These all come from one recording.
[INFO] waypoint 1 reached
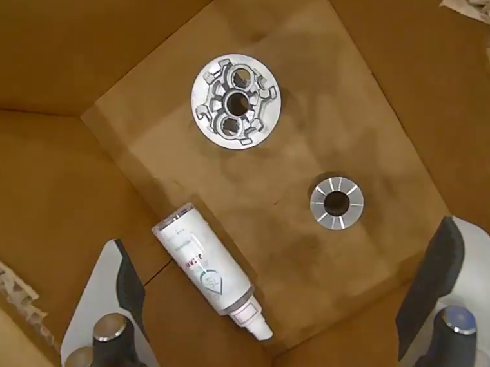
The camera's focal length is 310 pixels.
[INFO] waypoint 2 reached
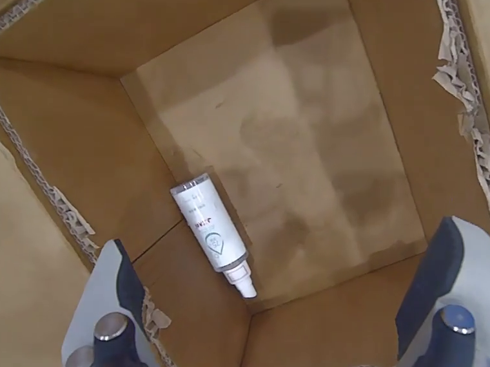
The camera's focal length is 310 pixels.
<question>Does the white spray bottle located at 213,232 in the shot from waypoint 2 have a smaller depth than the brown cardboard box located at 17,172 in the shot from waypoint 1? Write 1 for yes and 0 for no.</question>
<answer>0</answer>
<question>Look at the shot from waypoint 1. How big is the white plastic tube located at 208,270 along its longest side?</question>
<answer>about 13.8 centimeters</answer>
